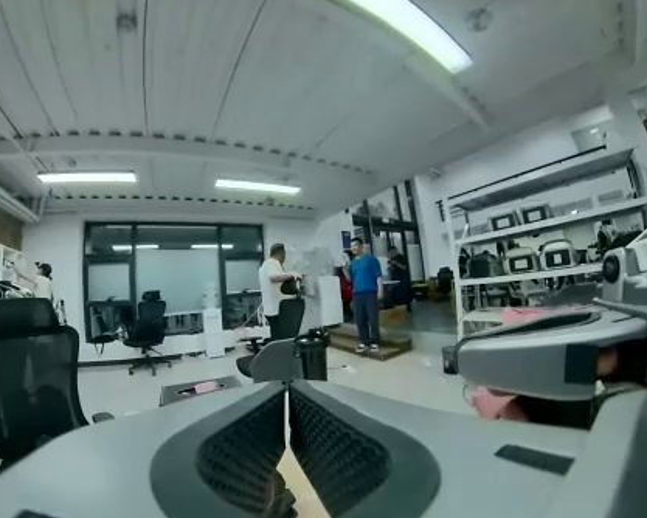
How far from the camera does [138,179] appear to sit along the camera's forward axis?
280.7cm

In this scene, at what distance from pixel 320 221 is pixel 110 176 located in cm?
443.9

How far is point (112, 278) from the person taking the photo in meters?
3.183

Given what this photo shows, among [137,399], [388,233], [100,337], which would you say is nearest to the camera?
[137,399]

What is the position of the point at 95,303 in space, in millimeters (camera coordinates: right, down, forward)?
(-3977, 786, 2935)

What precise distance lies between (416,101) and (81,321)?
18.921ft

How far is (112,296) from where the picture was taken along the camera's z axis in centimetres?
314.0

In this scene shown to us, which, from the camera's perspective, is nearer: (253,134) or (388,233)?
(253,134)

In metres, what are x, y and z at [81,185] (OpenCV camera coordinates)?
(-3.711, -1.206, 2.418)

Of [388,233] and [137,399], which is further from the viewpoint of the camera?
[388,233]

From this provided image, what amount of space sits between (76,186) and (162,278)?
7.247 feet

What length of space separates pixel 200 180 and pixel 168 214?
4.010 feet

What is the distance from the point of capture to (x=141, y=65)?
1.219 meters

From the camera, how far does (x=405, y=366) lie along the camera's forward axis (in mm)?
3000

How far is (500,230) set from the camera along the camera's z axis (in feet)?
6.792

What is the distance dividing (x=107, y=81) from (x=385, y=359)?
4.617 metres

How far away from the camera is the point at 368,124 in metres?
2.641

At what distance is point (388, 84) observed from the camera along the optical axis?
6.618 feet

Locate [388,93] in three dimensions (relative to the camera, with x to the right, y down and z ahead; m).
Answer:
(0.718, -1.697, 2.145)

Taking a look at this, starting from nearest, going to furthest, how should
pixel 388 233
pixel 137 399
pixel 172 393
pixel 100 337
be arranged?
1. pixel 172 393
2. pixel 137 399
3. pixel 100 337
4. pixel 388 233

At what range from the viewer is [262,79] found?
176.1 centimetres

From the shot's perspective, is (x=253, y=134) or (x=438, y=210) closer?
(x=253, y=134)

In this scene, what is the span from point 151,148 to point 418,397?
3.932 meters
